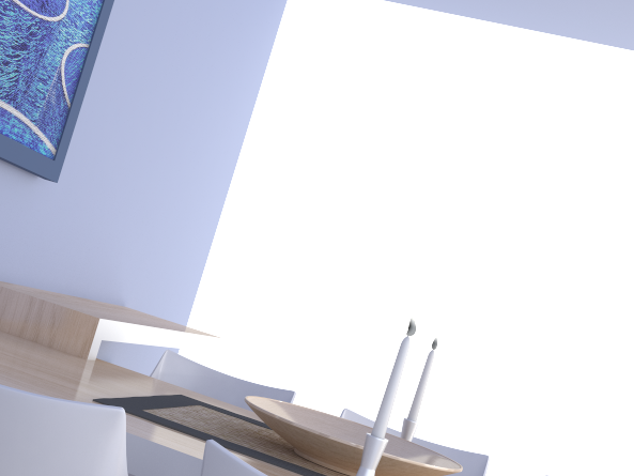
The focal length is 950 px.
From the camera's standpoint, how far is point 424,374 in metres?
2.44

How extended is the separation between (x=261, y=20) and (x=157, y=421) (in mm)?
3174

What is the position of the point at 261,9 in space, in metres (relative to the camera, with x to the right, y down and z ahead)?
(-0.27, -1.11, 4.65)

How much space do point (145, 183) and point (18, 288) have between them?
1.08 meters

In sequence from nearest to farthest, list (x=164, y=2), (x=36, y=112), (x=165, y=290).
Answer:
(x=36, y=112) < (x=164, y=2) < (x=165, y=290)

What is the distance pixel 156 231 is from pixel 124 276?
0.98ft

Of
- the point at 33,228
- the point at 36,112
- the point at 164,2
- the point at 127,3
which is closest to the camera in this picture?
the point at 36,112

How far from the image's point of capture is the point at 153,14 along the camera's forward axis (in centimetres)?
351

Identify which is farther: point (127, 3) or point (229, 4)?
point (229, 4)

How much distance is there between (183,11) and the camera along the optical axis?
12.3 feet

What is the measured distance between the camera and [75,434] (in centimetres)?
140

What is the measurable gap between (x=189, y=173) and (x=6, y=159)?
1.67 m

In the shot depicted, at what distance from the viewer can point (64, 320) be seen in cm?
264

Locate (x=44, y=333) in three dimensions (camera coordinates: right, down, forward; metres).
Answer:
(-0.78, 0.27, 2.65)

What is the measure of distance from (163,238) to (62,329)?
1578 mm

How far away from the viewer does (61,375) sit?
2112mm

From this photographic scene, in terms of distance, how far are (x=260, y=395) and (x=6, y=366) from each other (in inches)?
42.0

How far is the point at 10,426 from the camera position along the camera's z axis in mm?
1386

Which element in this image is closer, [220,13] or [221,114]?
[220,13]

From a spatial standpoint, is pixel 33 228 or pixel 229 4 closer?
pixel 33 228

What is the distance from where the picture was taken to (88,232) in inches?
136

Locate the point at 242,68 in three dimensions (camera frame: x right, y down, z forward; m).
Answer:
(-0.36, -0.81, 4.61)

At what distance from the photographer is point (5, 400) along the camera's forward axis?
4.54ft
